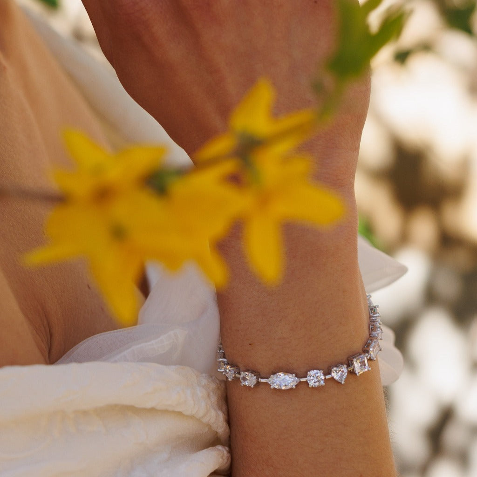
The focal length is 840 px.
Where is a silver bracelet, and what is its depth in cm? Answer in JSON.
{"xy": [313, 375], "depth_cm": 29.8}
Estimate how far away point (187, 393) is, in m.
0.300
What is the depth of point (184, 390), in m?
0.299
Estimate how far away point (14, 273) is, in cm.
32.0
